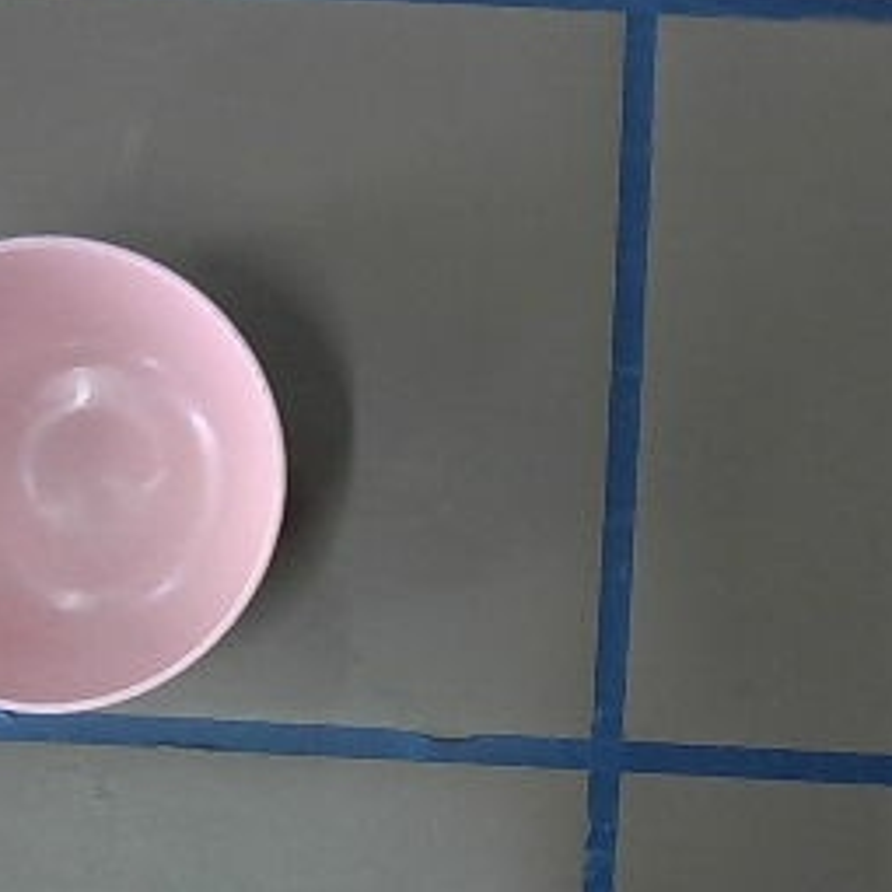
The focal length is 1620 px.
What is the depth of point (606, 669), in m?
0.512
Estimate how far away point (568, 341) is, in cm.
51.1
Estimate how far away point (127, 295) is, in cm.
47.4
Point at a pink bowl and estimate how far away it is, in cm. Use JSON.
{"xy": [50, 452], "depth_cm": 50.7}
